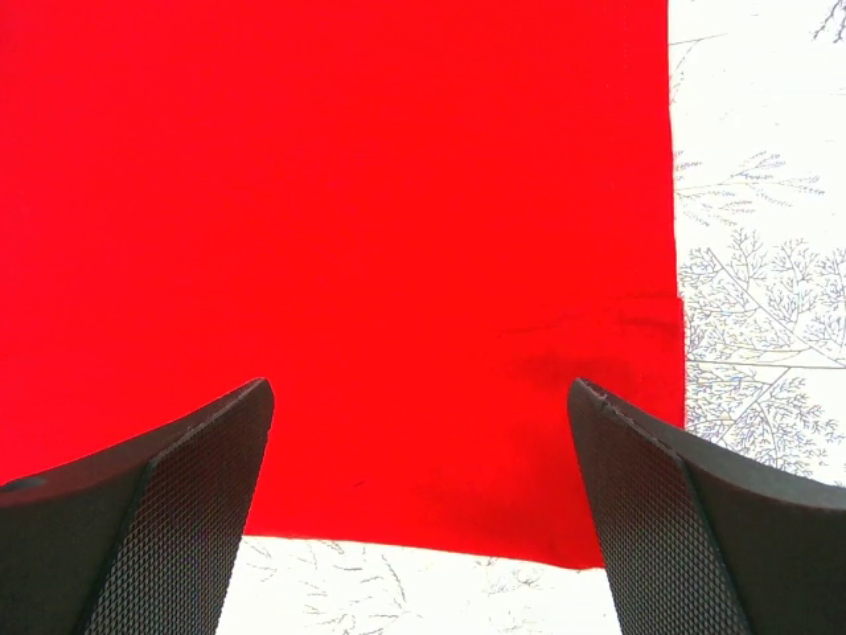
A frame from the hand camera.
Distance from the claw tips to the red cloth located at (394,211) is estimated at 10.4 centimeters.
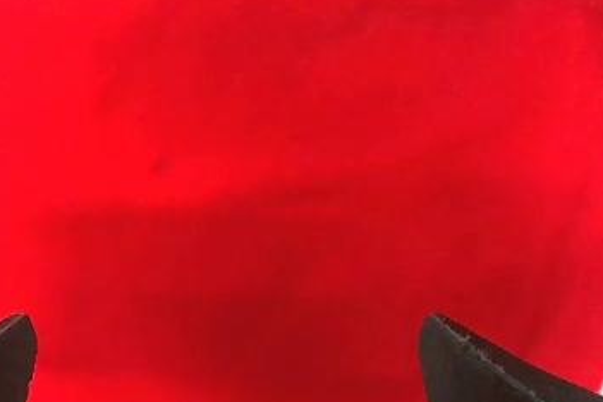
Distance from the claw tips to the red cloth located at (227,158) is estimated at 3.9 centimeters.
